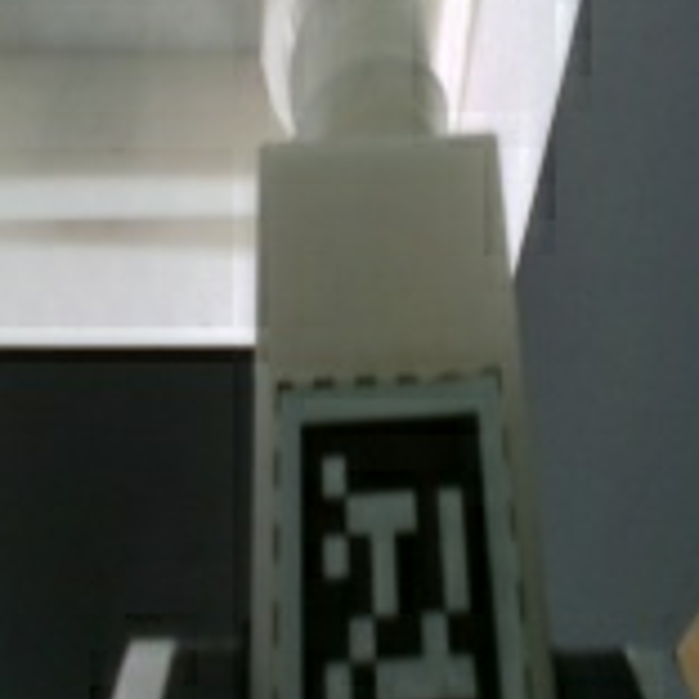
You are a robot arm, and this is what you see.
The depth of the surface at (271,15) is 14.1 centimetres.
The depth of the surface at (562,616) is 32.1 centimetres.
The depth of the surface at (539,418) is 25.3 centimetres.
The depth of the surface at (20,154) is 15.5 centimetres.
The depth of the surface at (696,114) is 19.6 centimetres.
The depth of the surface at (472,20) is 14.2 centimetres.
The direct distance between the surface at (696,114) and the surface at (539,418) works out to 8.1 centimetres.
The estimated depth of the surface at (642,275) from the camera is 22.4 centimetres.
